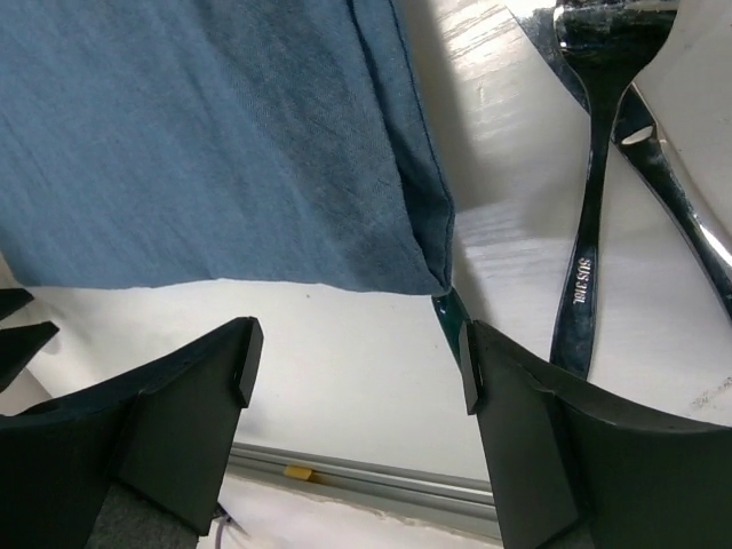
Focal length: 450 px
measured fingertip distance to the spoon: 10.8 centimetres.
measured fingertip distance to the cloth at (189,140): 13.8 centimetres.
